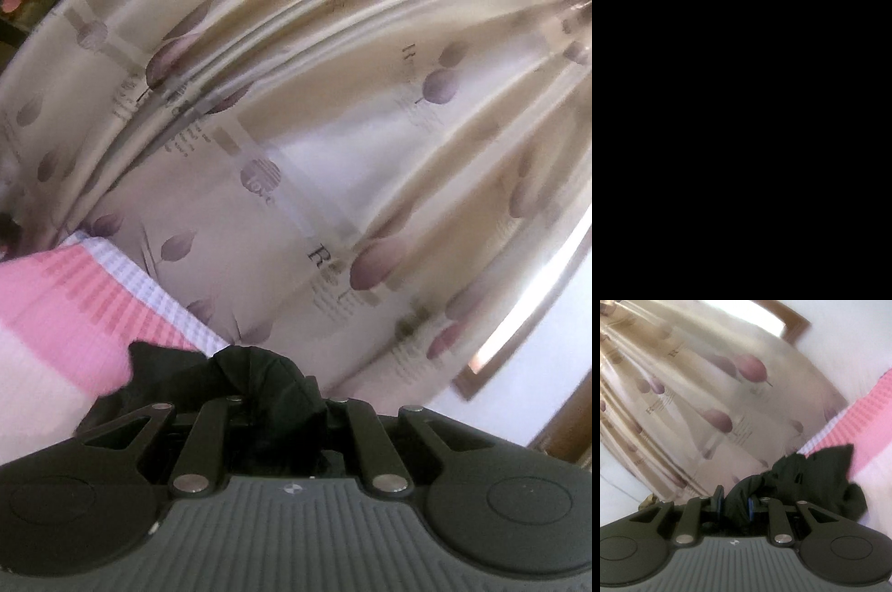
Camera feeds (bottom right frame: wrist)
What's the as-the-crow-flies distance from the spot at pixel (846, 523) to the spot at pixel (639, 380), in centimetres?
About 108.7 centimetres
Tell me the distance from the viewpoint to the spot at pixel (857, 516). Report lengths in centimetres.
About 23.1 centimetres
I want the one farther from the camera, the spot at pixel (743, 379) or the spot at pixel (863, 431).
The spot at pixel (743, 379)
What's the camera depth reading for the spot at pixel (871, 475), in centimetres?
About 28.0 centimetres
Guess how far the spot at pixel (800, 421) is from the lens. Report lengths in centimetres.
About 61.0 centimetres
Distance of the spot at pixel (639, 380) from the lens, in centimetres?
About 79.7 centimetres
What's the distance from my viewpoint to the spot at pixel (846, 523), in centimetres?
About 6.2 centimetres
